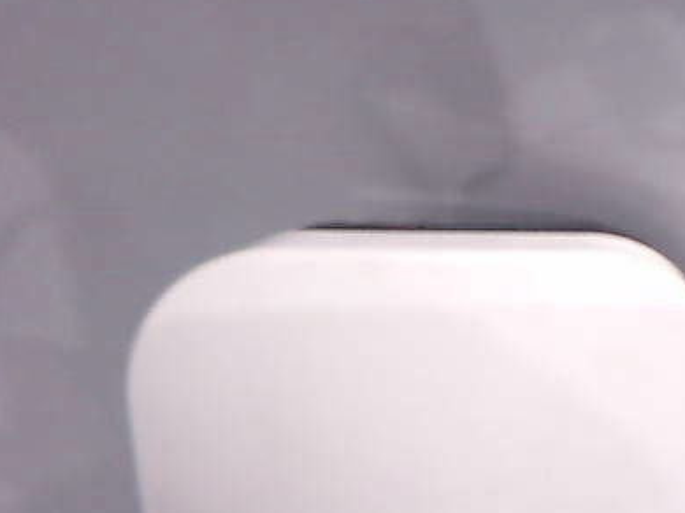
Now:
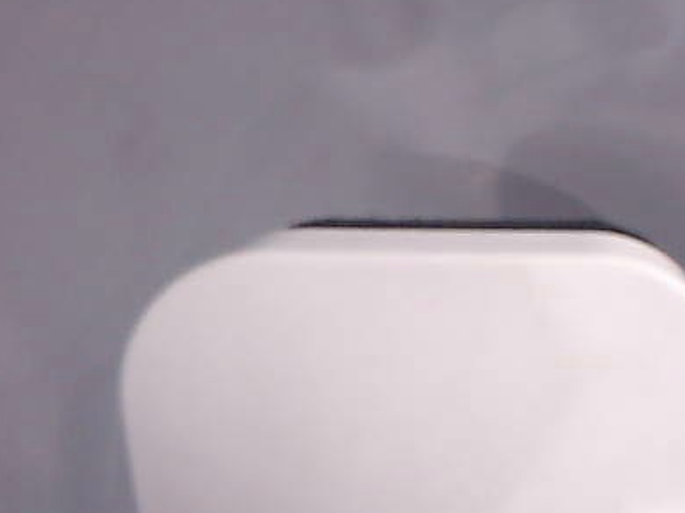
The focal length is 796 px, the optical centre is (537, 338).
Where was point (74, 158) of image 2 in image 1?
out of view
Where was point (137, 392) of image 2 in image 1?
moved
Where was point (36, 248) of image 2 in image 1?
out of view
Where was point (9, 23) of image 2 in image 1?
out of view
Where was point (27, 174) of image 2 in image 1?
out of view
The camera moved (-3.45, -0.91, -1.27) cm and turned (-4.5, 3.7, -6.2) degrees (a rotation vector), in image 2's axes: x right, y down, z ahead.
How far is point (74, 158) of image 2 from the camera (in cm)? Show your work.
Same point in image 1: out of view, so can't triangulate
Estimated depth: about 17.1 cm
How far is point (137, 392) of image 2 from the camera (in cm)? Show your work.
Same point in image 1: it moved, so can't triangulate
Estimated depth: about 7.8 cm
